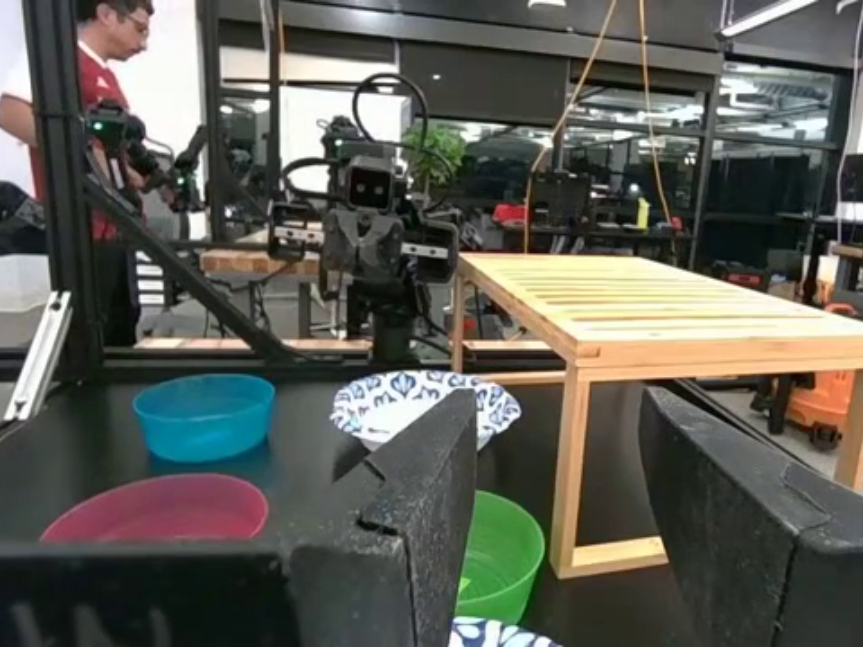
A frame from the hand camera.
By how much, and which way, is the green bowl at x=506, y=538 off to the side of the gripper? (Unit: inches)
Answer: 0.7 in left
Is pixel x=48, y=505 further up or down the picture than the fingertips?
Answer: down
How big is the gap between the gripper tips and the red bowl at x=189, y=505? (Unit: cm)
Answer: 40.6 cm
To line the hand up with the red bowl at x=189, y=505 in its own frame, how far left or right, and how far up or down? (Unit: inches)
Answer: 9.6 in left / 8.4 in down
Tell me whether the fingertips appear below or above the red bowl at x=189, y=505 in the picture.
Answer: above
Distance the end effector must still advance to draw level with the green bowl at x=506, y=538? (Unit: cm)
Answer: 22.6 cm
